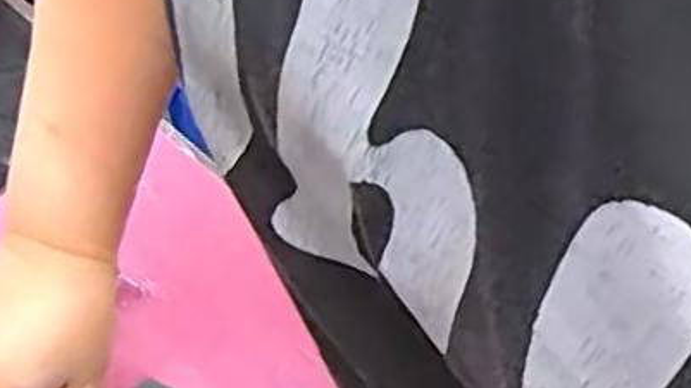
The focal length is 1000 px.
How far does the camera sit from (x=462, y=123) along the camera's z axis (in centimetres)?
18.3

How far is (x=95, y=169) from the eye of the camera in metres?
0.45

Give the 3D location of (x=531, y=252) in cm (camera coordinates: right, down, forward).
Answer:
(3.1, 1.0, 17.5)

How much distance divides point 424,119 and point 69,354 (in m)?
0.31

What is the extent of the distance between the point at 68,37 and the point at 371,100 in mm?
273

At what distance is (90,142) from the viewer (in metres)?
0.45

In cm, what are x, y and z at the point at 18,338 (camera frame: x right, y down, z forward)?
(-14.9, 6.6, 44.5)

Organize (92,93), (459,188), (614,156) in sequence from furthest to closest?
(92,93) → (459,188) → (614,156)

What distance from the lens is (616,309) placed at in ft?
0.52

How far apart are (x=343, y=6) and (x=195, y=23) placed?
4.5cm

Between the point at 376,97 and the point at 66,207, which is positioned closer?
the point at 376,97

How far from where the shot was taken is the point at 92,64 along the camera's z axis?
44.1 cm

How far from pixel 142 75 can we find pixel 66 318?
118mm

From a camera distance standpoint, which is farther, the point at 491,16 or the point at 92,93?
the point at 92,93

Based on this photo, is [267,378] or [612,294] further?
[267,378]

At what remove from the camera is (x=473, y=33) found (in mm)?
171

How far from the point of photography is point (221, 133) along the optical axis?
25.3cm

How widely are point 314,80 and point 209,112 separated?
5.3 centimetres

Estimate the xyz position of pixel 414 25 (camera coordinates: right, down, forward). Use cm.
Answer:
(1.3, -3.1, 18.6)

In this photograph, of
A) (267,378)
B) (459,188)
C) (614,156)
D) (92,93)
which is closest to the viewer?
(614,156)

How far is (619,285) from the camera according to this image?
0.510ft

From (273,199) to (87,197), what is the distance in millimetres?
217

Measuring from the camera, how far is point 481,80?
17.3 cm
